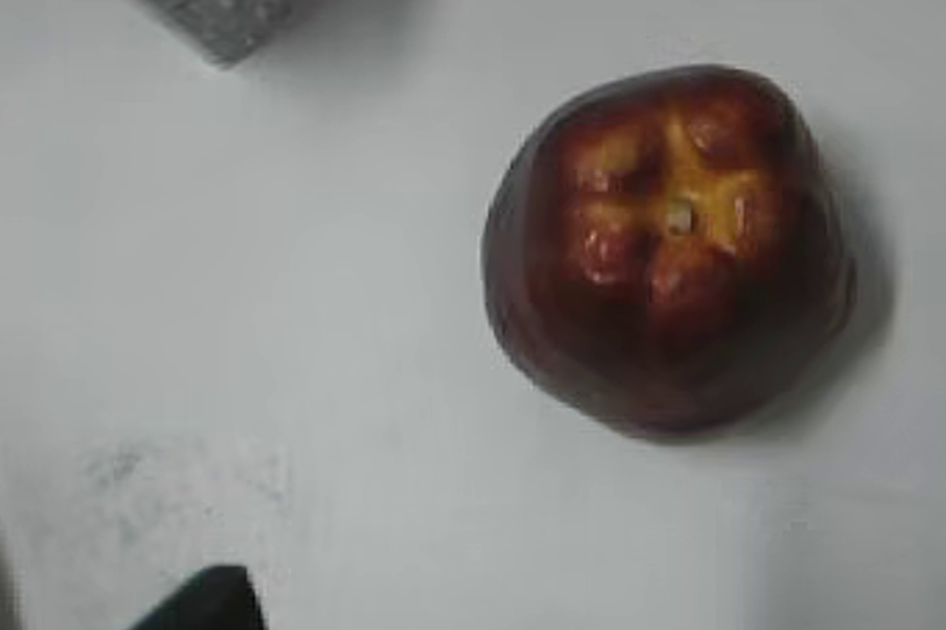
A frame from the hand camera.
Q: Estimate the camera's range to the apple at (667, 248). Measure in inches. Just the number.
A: 7.8
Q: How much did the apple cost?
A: Can't tell from the photo.
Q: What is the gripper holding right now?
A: The gripper doesn't appear to be holding anything.
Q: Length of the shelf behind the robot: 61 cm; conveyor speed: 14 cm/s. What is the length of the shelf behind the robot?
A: 61 cm
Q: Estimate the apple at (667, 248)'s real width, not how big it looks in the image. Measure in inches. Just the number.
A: 2.4
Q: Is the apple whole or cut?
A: The apple looks whole.
